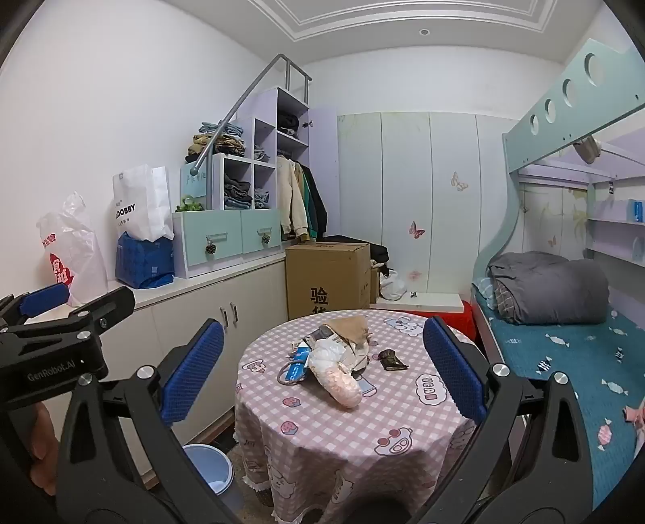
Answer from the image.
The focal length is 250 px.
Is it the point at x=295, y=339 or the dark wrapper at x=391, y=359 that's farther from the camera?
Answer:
I'd go with the point at x=295, y=339.
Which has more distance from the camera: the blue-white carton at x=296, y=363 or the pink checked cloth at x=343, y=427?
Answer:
the blue-white carton
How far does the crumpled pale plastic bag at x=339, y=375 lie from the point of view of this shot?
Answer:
About 0.371 m.
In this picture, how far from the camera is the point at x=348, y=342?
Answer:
Somewhere near 0.480 m.
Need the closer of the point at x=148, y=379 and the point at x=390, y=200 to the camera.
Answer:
The point at x=148, y=379, I think.
